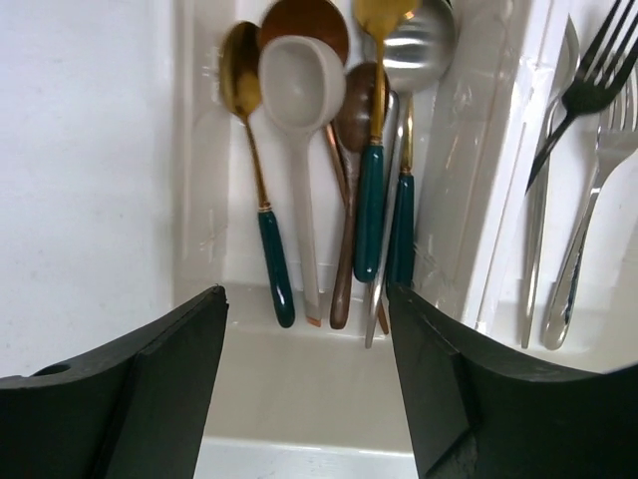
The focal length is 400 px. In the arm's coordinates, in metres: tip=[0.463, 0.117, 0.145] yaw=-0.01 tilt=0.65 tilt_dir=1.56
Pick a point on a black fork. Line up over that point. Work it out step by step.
Black fork: pixel (599, 80)
Spot straight below the gripper: (312, 235)
Gap right in the picture ≈ 0.160 m
Gap up in the picture ≈ 0.091 m
Picture right, in the arm's axes = (cos(yaw), sin(yaw)) = (cos(-0.01), sin(-0.01)) = (1.000, -0.010)
Picture up, in the arm's axes = (-sin(yaw), cos(yaw)) = (0.010, 1.000)
Move = gap right · picture right + gap up · picture up = 0.160 · (1.000, -0.010) + 0.091 · (0.010, 1.000) = (0.161, 0.089) m
Target = tip + move = (0.463, 0.117) + (0.161, 0.089) = (0.624, 0.206) m
Length of the move = √(0.161² + 0.089²) = 0.184 m
Already lined up (within 0.02 m)? 0.184 ≥ 0.02, so no
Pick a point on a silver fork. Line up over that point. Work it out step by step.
Silver fork: pixel (616, 140)
Spot straight below the gripper: (312, 235)
Gap right in the picture ≈ 0.184 m
Gap up in the picture ≈ 0.059 m
Picture right, in the arm's axes = (cos(yaw), sin(yaw)) = (cos(-0.01), sin(-0.01)) = (1.000, -0.010)
Picture up, in the arm's axes = (-sin(yaw), cos(yaw)) = (0.010, 1.000)
Move = gap right · picture right + gap up · picture up = 0.184 · (1.000, -0.010) + 0.059 · (0.010, 1.000) = (0.185, 0.057) m
Target = tip + move = (0.463, 0.117) + (0.185, 0.057) = (0.648, 0.174) m
Length of the move = √(0.185² + 0.057²) = 0.194 m
Already lined up (within 0.02 m)? 0.194 ≥ 0.02, so no
